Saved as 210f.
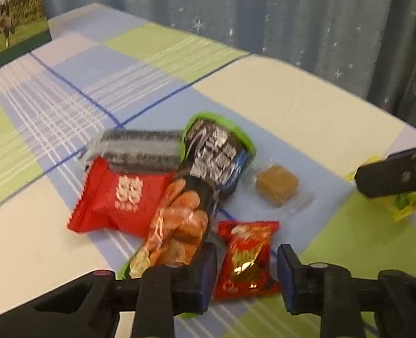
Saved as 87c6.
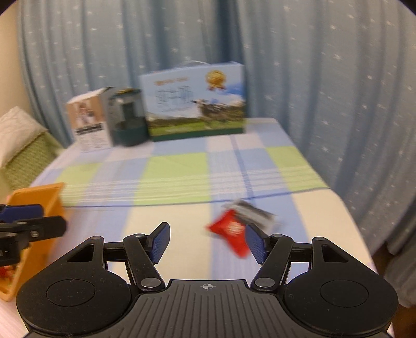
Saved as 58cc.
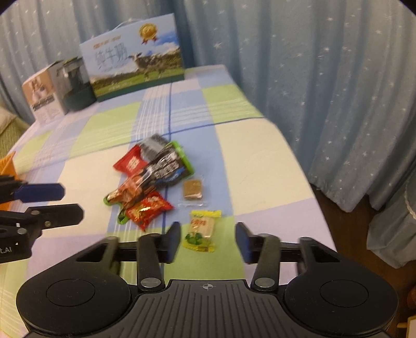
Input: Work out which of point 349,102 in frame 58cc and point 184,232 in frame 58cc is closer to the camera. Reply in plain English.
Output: Between point 349,102 in frame 58cc and point 184,232 in frame 58cc, the one that comes first in depth is point 184,232 in frame 58cc.
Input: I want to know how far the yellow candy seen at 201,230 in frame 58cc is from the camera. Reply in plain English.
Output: The yellow candy seen at 201,230 in frame 58cc lies at roughly 18.6 cm from the camera.
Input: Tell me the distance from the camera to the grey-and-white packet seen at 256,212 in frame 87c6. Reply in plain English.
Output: The range from the camera to the grey-and-white packet seen at 256,212 in frame 87c6 is 29.1 cm.
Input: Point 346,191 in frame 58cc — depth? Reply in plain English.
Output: Point 346,191 in frame 58cc is at a depth of 88.7 cm.
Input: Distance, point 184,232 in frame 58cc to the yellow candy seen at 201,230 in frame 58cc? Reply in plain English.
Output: In the real scene, point 184,232 in frame 58cc and the yellow candy seen at 201,230 in frame 58cc are separated by 2.4 cm, point to point.
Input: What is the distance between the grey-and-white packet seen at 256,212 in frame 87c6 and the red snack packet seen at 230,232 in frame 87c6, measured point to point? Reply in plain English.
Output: The 3D distance between the grey-and-white packet seen at 256,212 in frame 87c6 and the red snack packet seen at 230,232 in frame 87c6 comes to 5.8 cm.
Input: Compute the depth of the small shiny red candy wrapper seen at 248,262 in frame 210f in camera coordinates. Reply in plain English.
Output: Seen from the camera, the small shiny red candy wrapper seen at 248,262 in frame 210f lies at a depth of 15.5 cm.
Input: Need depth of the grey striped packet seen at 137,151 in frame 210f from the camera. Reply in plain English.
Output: The camera sees the grey striped packet seen at 137,151 in frame 210f at a depth of 20.8 cm.
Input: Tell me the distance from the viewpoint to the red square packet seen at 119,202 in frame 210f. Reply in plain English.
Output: Seen from the camera, the red square packet seen at 119,202 in frame 210f lies at a depth of 17.7 cm.
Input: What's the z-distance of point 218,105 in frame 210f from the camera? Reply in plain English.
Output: From the lens, point 218,105 in frame 210f is about 27.6 cm away.
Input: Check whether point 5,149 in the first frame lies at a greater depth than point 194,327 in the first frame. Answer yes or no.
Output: Yes.
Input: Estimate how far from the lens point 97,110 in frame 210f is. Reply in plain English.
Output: Point 97,110 in frame 210f has a depth from the camera of 28.2 cm.
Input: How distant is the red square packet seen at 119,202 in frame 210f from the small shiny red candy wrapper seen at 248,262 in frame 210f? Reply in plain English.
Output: The small shiny red candy wrapper seen at 248,262 in frame 210f and the red square packet seen at 119,202 in frame 210f sit about 7.6 cm from each other.
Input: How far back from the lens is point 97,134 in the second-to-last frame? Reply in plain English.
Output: Along the camera's viewing axis, point 97,134 in the second-to-last frame is 53.9 cm out.
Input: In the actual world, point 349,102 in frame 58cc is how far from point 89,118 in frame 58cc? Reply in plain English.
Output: The distance of point 349,102 in frame 58cc from point 89,118 in frame 58cc is about 97.1 cm.
